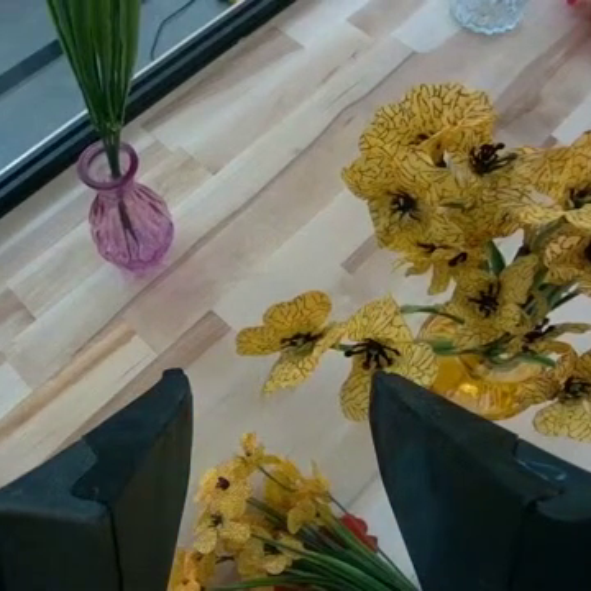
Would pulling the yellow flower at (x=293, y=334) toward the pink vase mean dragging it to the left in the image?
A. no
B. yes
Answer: B.
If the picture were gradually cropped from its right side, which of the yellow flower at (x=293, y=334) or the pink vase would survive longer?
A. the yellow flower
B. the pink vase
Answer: B.
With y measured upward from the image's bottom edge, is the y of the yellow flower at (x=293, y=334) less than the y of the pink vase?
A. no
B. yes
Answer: B.
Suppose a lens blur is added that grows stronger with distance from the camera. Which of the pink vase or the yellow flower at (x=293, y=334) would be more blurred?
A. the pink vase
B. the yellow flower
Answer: A.
